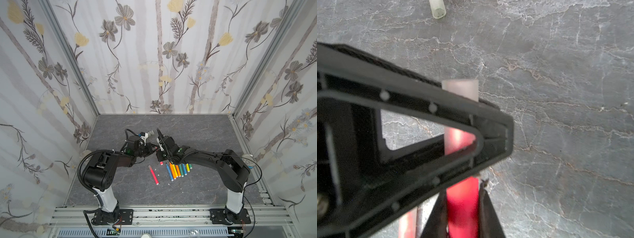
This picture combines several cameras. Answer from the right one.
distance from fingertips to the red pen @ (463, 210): 18 mm
